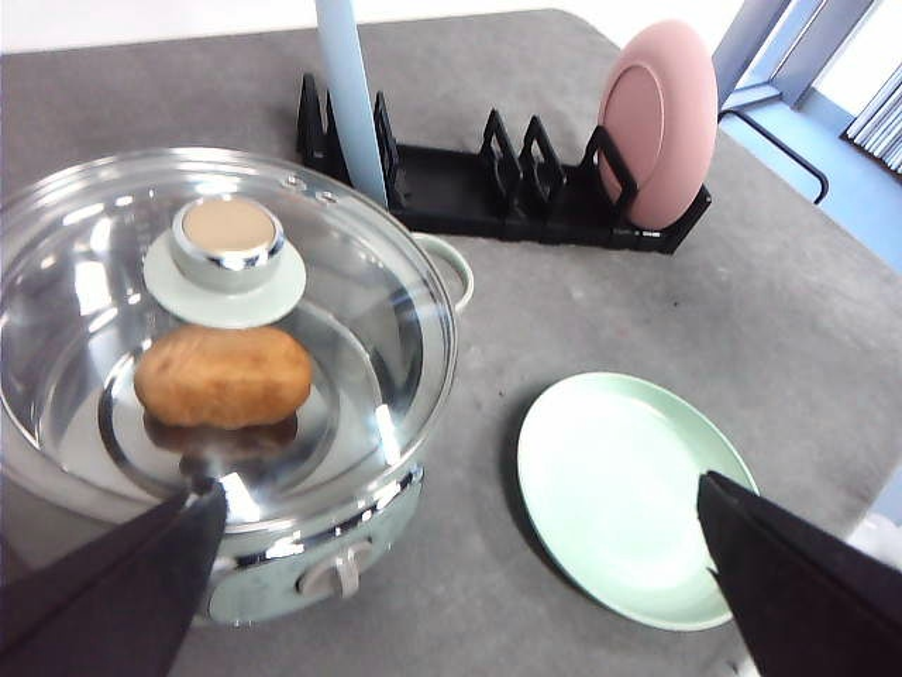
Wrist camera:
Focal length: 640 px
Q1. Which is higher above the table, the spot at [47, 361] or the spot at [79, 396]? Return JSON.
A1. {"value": "spot at [47, 361]"}

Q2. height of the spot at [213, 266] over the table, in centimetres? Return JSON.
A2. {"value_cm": 18.8}

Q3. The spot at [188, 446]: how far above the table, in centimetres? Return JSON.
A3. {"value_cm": 3.0}

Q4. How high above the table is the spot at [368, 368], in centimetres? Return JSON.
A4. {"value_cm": 4.1}

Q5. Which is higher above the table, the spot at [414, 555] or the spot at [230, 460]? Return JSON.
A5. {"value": "spot at [230, 460]"}

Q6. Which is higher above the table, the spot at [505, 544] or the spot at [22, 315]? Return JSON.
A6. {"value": "spot at [22, 315]"}

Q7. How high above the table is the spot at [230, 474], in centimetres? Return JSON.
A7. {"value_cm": 2.8}

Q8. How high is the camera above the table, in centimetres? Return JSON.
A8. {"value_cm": 40.3}

